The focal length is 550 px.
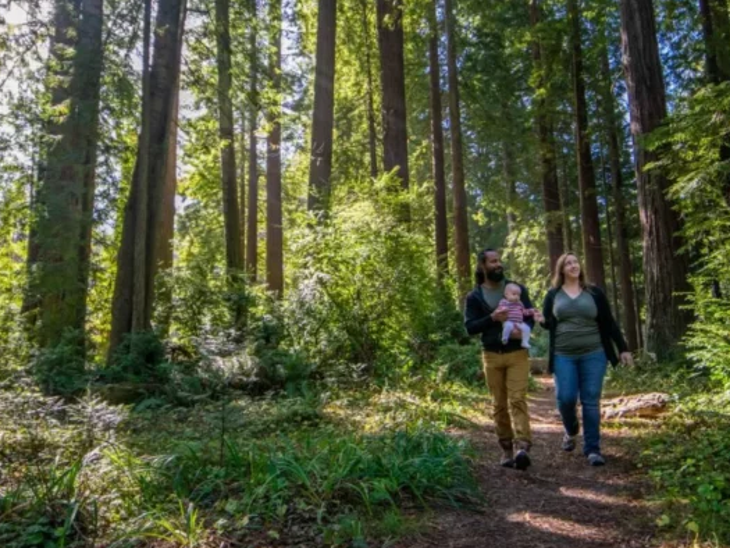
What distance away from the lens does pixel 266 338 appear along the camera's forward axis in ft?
31.9

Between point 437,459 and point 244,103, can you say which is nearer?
point 437,459

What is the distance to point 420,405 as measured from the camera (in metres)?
7.15

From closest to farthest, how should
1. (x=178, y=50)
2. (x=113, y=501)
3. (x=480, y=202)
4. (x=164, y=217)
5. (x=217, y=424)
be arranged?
(x=113, y=501), (x=217, y=424), (x=178, y=50), (x=164, y=217), (x=480, y=202)

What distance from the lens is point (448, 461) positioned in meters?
4.20

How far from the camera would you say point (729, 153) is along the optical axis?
7040 mm

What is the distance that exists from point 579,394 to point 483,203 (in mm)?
18704

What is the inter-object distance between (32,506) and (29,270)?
353 inches

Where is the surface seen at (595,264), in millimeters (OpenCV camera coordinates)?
(6255, -244, 14564)

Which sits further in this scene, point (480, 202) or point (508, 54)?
point (480, 202)

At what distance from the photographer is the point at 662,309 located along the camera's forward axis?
844cm

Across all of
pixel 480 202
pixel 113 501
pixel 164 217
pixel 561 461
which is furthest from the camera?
pixel 480 202

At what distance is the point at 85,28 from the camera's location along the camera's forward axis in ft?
34.7

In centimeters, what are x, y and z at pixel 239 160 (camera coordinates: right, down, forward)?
(-563, -516, 2539)

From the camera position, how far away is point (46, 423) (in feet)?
17.0

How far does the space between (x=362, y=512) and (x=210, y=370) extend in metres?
3.28

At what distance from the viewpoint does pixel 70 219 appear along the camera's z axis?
1045 centimetres

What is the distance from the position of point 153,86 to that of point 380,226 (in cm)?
468

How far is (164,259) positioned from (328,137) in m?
5.44

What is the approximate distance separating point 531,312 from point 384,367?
4.56m

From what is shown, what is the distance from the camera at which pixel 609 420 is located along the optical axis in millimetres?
6382

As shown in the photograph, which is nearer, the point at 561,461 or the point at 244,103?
the point at 561,461

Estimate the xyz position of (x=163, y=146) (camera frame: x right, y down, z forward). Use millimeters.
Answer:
(-3566, -2271, 10045)
